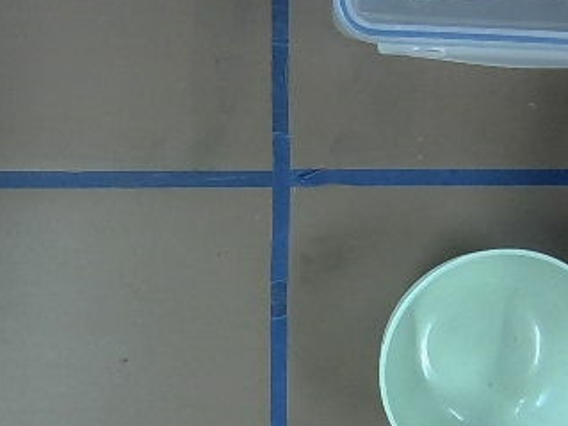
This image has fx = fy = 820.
Prompt: Is point (x=31, y=303) or is point (x=470, y=22) the farther one from the camera?
Response: point (x=31, y=303)

Prompt: How far from point (x=141, y=29) is point (x=31, y=303) in centimeters? Round it. Digits only.
Response: 17

Prompt: Estimate depth: point (x=123, y=250). Report lengths in centimeters. Round it. Digits only.
Response: 48

Prompt: is point (x=424, y=289) closer than 100 cm to the camera
Response: yes

Prompt: Tell me the distance from the camera to point (x=141, y=29). Report lengths in centimeters. Round it. Digits only.
Response: 47

Prompt: the depth at point (x=198, y=385) in centimeters? Round it. Digits only.
Response: 50

Prompt: I'd like the distance from the camera to point (x=497, y=353). Report lengths in centimeters. Round it. Digits only.
Response: 50

